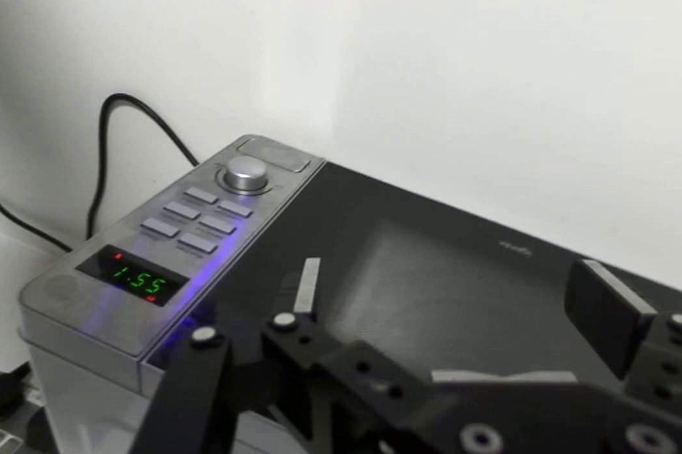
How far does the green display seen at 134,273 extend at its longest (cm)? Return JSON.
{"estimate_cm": 5.3}

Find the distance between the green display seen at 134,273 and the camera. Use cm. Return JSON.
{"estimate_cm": 24.9}

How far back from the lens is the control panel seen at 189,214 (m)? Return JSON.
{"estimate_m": 0.298}

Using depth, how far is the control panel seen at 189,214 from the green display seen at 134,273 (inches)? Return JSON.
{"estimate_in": 2.4}

